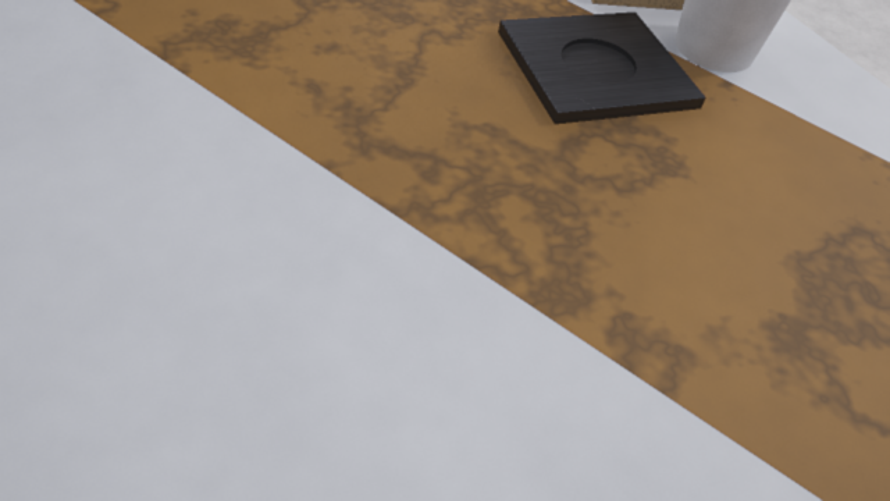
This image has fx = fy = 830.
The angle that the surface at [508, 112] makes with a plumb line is 90°.
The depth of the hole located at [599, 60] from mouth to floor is 0.3 cm.
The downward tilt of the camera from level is 47°.
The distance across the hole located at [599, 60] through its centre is 4.3 cm.
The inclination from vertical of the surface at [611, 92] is 90°.
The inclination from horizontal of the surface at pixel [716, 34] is 84°.
